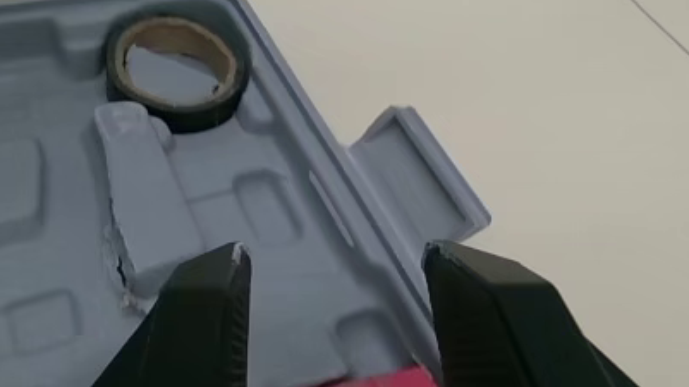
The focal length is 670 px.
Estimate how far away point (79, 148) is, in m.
0.180
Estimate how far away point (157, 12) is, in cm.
20.6
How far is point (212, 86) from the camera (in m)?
0.200
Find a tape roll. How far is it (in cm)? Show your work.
Pixel: (162, 35)
Edges: (113, 39), (238, 105)
Apparent span = √((238 - 113)² + (105 - 39)²) = 141 px
Actual span ≈ 4.2 cm
Distance from the camera = focal length × actual span / apparent span = 670 × 4.2 / 141 = 20.0 cm
